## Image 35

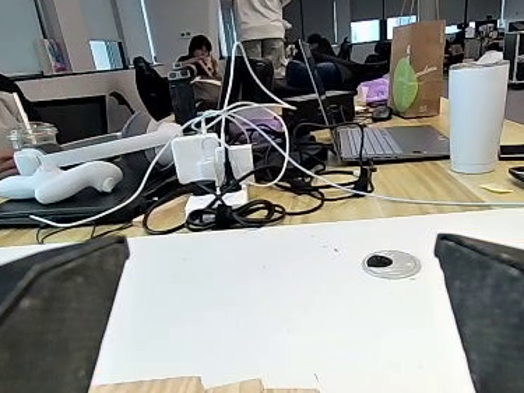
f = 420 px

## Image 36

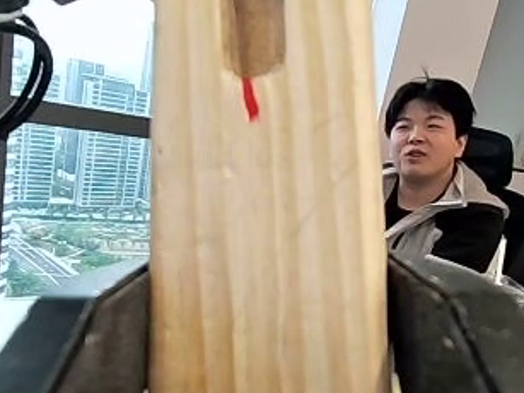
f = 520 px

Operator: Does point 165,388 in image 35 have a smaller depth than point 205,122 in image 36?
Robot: no
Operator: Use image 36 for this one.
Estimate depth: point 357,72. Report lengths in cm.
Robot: 9.1 centimeters
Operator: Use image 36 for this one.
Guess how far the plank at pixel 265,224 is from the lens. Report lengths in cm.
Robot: 8.7 centimeters
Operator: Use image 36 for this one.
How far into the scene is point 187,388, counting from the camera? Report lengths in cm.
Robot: 8.3 centimeters
